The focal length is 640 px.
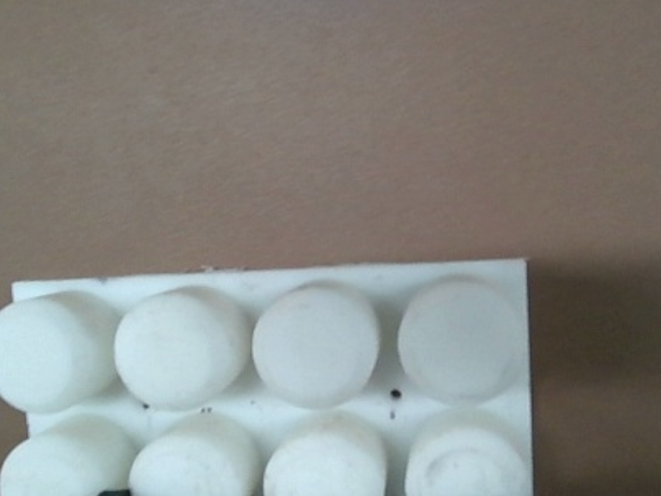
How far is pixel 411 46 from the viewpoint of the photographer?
15.3cm

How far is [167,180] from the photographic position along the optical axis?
6.50 inches

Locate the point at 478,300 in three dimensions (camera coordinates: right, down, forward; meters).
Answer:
(0.029, 0.010, 0.121)

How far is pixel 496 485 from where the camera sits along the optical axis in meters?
0.12

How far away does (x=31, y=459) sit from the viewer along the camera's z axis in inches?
5.41

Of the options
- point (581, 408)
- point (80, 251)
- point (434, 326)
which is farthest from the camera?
point (80, 251)

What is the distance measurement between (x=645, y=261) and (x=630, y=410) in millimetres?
36

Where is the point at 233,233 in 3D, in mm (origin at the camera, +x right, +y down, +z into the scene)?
(-24, -4, 163)

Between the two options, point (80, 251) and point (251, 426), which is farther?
point (80, 251)

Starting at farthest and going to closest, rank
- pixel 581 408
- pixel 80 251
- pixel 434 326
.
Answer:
1. pixel 80 251
2. pixel 581 408
3. pixel 434 326

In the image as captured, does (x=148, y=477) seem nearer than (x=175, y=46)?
Yes

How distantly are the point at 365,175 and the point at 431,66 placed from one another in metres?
0.03

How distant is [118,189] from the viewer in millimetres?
167

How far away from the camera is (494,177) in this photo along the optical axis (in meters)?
0.15

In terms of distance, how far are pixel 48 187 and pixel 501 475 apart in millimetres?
133

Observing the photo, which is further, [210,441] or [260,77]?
[260,77]

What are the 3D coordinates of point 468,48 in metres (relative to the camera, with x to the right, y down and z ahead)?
(0.033, -0.047, 0.150)

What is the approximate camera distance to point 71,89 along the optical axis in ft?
0.55

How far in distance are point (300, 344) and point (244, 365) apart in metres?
0.02

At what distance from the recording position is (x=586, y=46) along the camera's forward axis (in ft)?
0.48

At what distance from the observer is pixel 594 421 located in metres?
0.15

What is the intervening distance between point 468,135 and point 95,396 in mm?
107

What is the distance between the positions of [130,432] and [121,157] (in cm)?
6.9
